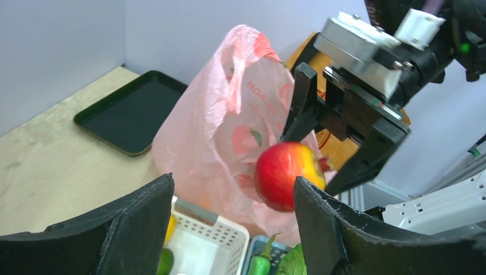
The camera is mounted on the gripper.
<question>Can you tell how far the pink grocery bag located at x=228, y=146 is from the camera (mm)? Tell me briefly.</question>
<answer>530 mm or so.</answer>
<question>Is the separation between the white basket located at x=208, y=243 and the tool tip below 900 mm? (yes/no)</question>
<answer>yes</answer>
<question>If you want to line up with the pink grocery bag, is it a left or a right move? Tell me briefly.</question>
<answer>Hmm, left.</answer>
